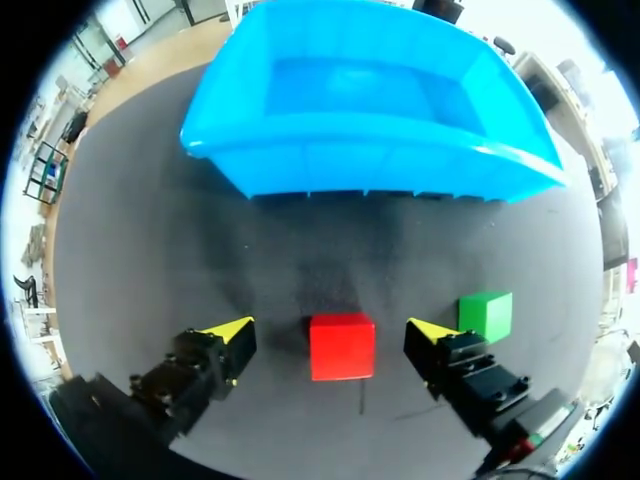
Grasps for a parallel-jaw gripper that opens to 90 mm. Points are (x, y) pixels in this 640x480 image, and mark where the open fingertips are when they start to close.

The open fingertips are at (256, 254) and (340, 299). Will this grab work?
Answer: No

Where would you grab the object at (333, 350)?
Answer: [[291, 341], [384, 337]]

